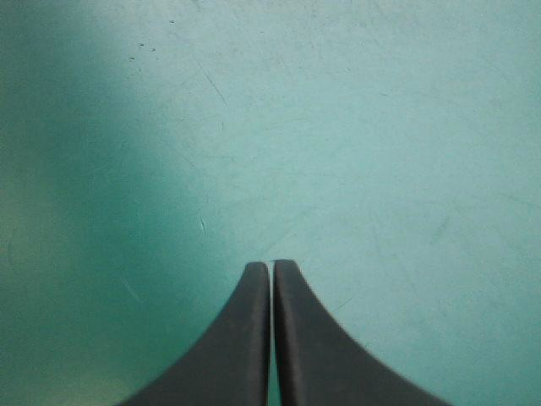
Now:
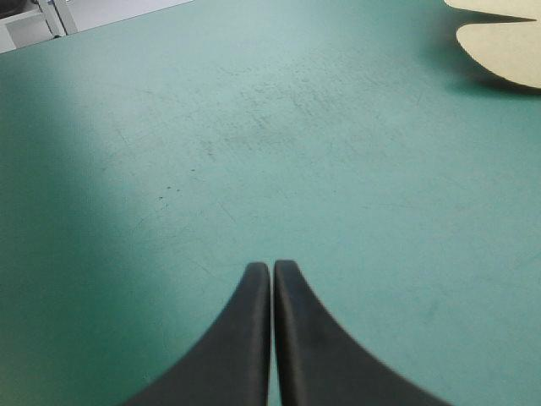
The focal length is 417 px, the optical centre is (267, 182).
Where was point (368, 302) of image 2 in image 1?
[371, 214]
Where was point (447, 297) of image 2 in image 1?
[459, 215]
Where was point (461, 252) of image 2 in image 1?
[485, 162]
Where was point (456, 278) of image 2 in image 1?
[474, 194]
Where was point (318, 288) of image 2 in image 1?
[317, 194]
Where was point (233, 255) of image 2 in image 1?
[222, 146]
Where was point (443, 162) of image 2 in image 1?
[486, 40]
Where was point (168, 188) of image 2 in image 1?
[141, 45]
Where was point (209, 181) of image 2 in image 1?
[192, 41]
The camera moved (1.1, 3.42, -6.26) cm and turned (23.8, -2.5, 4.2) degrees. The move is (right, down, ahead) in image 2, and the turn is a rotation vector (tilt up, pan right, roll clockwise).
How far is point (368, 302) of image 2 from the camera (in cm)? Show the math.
Match in image 1: (371, 214)
Lens distortion: small
Corrected for the turn = (371, 214) rotated by (-23.8, 2.5, -4.2) degrees = (415, 397)
Disparity in y = 397 - 302 = 95 px
Pixels from centre = 397 - 182 = 215 px
Depth = (focal length * move down - pixels from centre * move ahead) / disparity = (417 * 3.42 - 215 * (-6.26)) / 95 = (1426.14 - (-1345.9)) / 95 = 2772.04 / 95 = 29.2 cm
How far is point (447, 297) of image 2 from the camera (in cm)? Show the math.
Match in image 1: (459, 215)
Lens distortion: small
Corrected for the turn = (459, 215) rotated by (-23.8, 2.5, -4.2) degrees = (517, 391)
Disparity in y = 391 - 297 = 94 px
Pixels from centre = 391 - 182 = 209 px
Depth = (focal length * move down - pixels from centre * move ahead) / disparity = (417 * 3.42 - 209 * (-6.26)) / 94 = (1426.14 - (-1308.34)) / 94 = 2734.48 / 94 = 29.1 cm
